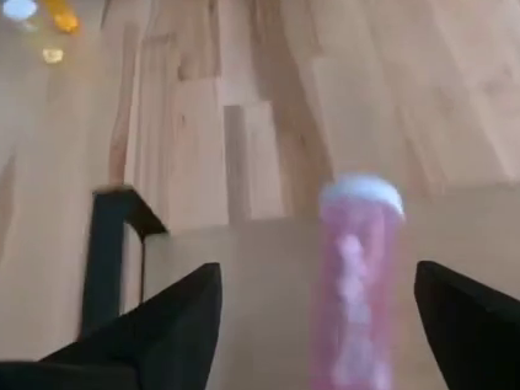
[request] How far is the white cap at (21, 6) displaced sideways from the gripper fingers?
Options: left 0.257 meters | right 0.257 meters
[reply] left 0.257 meters
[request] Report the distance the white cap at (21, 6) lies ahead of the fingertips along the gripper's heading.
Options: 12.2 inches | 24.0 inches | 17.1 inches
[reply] 12.2 inches
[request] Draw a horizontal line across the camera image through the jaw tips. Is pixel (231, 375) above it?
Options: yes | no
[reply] no
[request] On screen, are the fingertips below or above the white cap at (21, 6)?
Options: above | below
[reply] below
